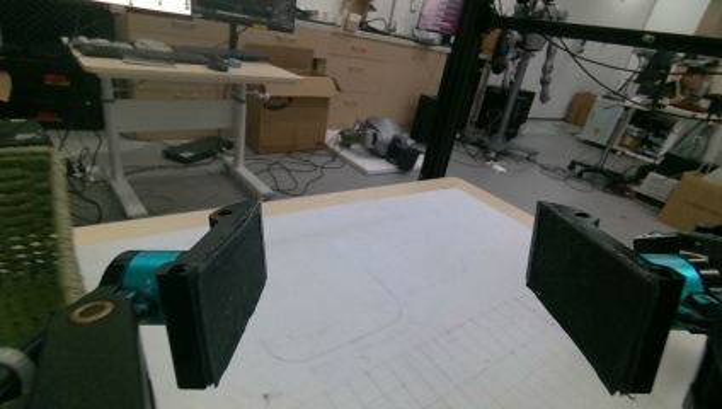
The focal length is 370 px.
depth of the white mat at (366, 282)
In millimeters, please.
Approx. 405mm

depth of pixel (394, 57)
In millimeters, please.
Approx. 3102mm

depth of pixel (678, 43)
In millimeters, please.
Approx. 878mm

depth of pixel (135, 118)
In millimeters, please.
Approx. 1661mm

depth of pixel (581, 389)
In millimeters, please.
Approx. 321mm

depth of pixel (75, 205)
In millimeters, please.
Approx. 1577mm

